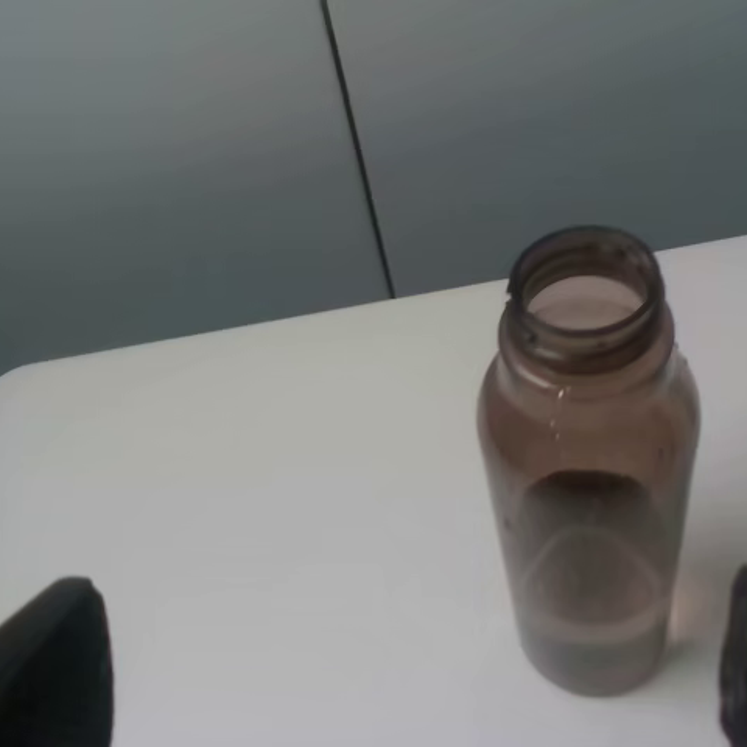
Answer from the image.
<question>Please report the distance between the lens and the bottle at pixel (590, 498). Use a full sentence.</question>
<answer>Looking through the camera, the bottle at pixel (590, 498) is about 27.0 cm away.</answer>
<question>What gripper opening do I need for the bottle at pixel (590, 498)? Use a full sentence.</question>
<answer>To fit around the bottle at pixel (590, 498), the fingers should spread 6.3 cm.</answer>
